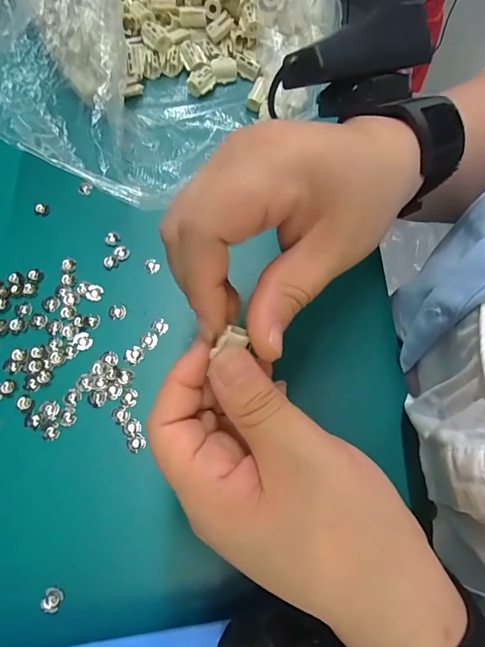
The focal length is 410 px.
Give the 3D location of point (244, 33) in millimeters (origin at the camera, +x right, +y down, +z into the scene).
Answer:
(2, -235, 333)

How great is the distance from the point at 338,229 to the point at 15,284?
21.4 cm

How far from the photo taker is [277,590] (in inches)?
5.31

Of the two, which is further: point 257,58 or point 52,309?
point 257,58

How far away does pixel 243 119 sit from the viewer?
33.4 centimetres

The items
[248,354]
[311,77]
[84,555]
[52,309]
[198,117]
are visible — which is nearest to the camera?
[248,354]

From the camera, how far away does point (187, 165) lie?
0.30 meters

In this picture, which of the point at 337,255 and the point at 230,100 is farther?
the point at 230,100

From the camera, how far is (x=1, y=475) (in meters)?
0.23

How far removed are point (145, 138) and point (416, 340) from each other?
9.62 inches

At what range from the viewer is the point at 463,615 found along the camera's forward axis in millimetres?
132

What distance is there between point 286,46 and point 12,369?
31.5 cm

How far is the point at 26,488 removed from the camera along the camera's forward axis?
0.737 ft

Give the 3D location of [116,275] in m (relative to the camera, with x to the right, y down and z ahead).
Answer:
(-0.084, -0.032, 0.275)

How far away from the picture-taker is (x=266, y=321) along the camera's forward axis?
15.4cm

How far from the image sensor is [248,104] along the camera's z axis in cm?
33.2

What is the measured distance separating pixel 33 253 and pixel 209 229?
0.19 meters

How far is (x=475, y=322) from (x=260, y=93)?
0.807 ft

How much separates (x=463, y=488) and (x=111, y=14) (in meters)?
0.34

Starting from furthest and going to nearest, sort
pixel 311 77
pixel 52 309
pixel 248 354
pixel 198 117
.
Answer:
pixel 198 117, pixel 52 309, pixel 311 77, pixel 248 354

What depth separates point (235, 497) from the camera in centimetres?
13.8

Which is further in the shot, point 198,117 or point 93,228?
point 198,117

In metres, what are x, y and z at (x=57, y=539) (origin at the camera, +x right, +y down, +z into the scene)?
(-0.098, 0.114, 0.217)
